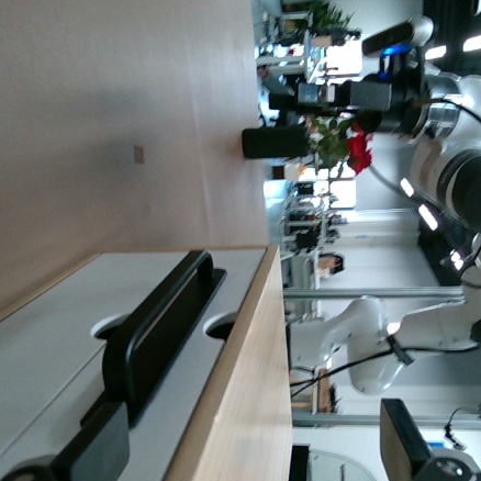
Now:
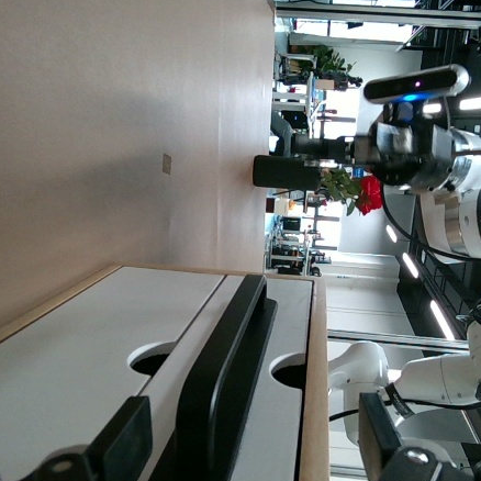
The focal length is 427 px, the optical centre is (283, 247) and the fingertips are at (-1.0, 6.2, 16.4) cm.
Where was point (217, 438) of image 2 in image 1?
[137, 379]
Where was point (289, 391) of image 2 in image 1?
[213, 342]
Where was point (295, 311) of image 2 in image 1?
[242, 277]
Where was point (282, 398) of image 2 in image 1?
[206, 348]
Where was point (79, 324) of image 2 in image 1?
[57, 306]
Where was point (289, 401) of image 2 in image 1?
[211, 350]
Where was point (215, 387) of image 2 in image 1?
[130, 341]
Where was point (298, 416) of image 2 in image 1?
[214, 360]
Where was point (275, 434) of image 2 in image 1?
[192, 374]
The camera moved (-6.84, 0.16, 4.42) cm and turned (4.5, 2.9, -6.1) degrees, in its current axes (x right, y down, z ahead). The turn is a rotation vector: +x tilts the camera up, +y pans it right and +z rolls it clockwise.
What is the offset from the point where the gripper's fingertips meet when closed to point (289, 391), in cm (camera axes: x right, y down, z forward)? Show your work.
Same point in image 1: (213, 342)
Lens distortion: small
Without the rotation = (213, 342) rotated by (-4.5, -2.9, 6.1) degrees = (177, 370)
Parallax in x = 177 - 289 = -112 px
Pixels from centre = 177 - 283 = -106 px
Depth = (focal length × move right - pixels from centre × move ahead) / parallax = (427 × (-6.84) - (-106) × 4.42) / (-112) = (-2920.68 - (-468.52)) / (-112) = -2452.16 / (-112) = 21.9 cm
Right of the camera = (x - centre x) × depth / focal length = (289 - 283) × 21.9 / 427 = 0.3 cm
Down from the camera = (y - centre y) × depth / focal length = (391 - 247) × 21.9 / 427 = 7.4 cm
Offset = (right, down, depth) - fingertips = (0.3, 7.4, 21.9) - (-1.0, 6.2, 16.4) = (1.3, 1.2, 5.5) cm
Between the fingers? no
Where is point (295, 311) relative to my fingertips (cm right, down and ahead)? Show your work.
Same point in image 1: (242, 277)
Lens distortion: small
Without the rotation = (242, 277) rotated by (-4.5, -2.9, 6.1) degrees = (215, 305)
Parallax in x = 215 - 295 = -80 px
Pixels from centre = 215 - 283 = -68 px
Depth = (focal length × move right - pixels from centre × move ahead) / parallax = (427 × (-6.84) - (-68) × 4.42) / (-80) = (-2920.68 - (-300.56)) / (-80) = -2620.12 / (-80) = 32.8 cm
Right of the camera = (x - centre x) × depth / focal length = (295 - 283) × 32.8 / 427 = 0.9 cm
Down from the camera = (y - centre y) × depth / focal length = (311 - 247) × 32.8 / 427 = 4.9 cm
Offset = (right, down, depth) - fingertips = (0.9, 4.9, 32.8) - (-1.0, 6.2, 16.4) = (1.9, -1.3, 16.4) cm
Between the fingers? no
